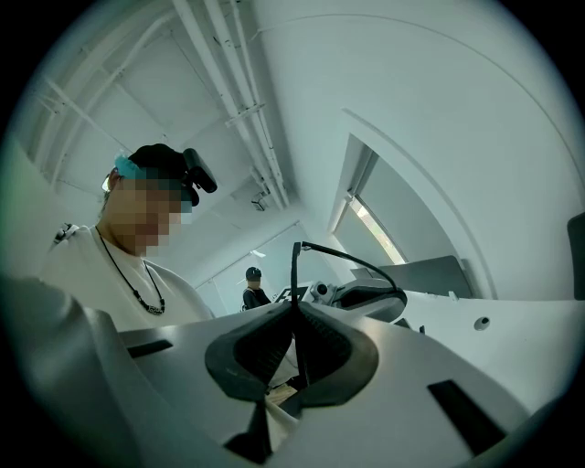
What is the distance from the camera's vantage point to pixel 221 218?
2.681 metres

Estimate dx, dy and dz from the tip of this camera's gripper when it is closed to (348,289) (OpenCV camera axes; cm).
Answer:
(9.1, 3.3, 9.4)

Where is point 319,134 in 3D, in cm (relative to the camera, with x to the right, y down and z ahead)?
(18.1, -74.3, 88.5)

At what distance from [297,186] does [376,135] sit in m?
1.914

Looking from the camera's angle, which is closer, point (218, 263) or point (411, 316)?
point (411, 316)

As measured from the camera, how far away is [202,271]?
248.2 centimetres

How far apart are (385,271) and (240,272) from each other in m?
2.323

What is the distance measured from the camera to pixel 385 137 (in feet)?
1.553

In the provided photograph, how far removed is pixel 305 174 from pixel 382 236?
113.2 cm

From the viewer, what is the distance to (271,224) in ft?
8.621

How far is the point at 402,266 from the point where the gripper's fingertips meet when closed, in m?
0.942

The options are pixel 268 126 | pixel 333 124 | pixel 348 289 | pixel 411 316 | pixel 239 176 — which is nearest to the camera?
pixel 348 289

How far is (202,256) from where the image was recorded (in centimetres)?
255.4

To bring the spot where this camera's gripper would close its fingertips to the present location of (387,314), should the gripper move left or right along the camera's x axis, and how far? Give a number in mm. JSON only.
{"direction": "right", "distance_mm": 104}

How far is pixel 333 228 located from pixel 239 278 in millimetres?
1915

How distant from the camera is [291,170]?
2.130 metres

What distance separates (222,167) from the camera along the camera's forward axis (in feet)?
6.750

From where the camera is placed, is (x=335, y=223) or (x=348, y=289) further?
(x=335, y=223)

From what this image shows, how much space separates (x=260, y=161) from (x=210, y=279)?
2373 mm

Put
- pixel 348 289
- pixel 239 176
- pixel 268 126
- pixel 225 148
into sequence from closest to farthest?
pixel 348 289
pixel 268 126
pixel 225 148
pixel 239 176

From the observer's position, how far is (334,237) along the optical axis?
2435 millimetres

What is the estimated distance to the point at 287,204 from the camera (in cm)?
265.0

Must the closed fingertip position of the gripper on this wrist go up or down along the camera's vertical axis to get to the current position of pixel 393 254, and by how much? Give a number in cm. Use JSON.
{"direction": "down", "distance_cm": 13.7}

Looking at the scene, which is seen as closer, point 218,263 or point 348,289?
point 348,289

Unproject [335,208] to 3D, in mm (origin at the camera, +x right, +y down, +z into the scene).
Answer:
(455, -295, 1523)

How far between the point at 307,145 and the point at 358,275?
5.704 ft

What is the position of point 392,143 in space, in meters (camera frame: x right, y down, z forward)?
(0.423, -0.399, 0.460)
